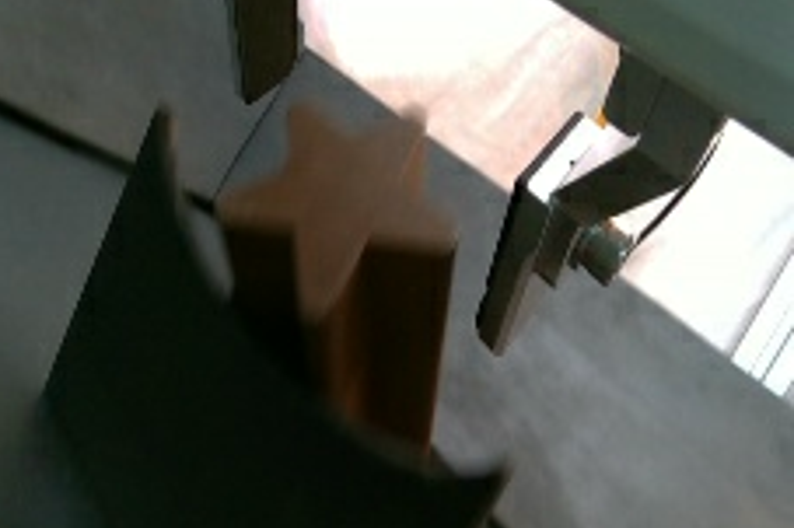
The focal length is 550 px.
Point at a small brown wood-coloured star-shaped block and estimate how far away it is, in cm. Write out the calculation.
Pixel: (341, 260)
Edge pixels: (231, 257), (450, 287)
Span in the image = sqrt((450 - 231)^2 + (287 - 257)^2) = 221 px
Actual span ≈ 5.0 cm
Distance from the camera = focal length * actual span / span in the image = 550 * 5.0 / 221 = 12.4 cm
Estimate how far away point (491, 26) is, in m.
0.572
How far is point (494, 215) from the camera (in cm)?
45.2
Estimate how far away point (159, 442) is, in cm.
13.9
